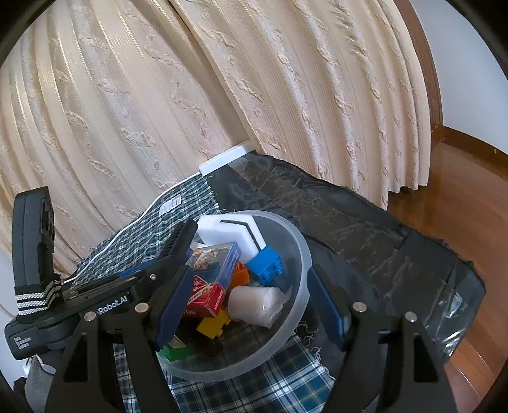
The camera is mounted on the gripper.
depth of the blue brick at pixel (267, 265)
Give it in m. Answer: Roughly 0.192 metres from the viewpoint.
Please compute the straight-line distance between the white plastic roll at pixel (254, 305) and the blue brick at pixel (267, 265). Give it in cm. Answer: About 4.7 centimetres apart.
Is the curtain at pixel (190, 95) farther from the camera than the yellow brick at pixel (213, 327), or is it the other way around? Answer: The farther one is the curtain.
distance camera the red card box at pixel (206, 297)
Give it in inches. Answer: The depth is 5.9 inches.
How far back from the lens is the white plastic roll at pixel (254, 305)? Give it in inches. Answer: The depth is 6.1 inches.
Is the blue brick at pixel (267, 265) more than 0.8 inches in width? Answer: Yes.
